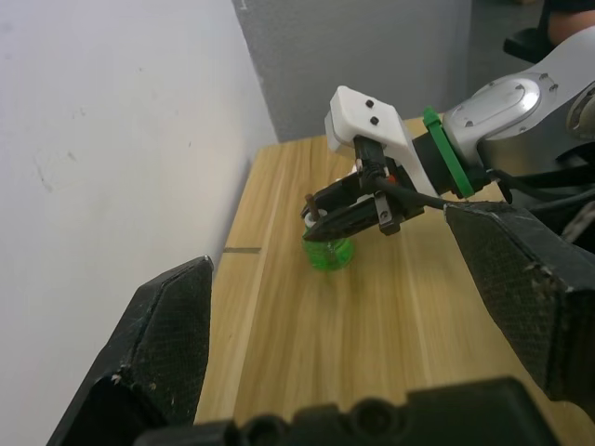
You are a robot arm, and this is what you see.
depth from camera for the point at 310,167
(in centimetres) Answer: Approximately 52.6 cm.
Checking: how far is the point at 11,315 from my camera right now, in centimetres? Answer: About 19.9 cm from the camera.
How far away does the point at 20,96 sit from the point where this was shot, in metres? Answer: Looks like 0.218 m.
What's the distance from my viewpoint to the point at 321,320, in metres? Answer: The camera is 0.321 m from the point at 321,320.
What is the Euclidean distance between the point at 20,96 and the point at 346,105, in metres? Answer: I'd say 0.202 m.
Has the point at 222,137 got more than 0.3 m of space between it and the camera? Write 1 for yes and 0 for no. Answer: 1
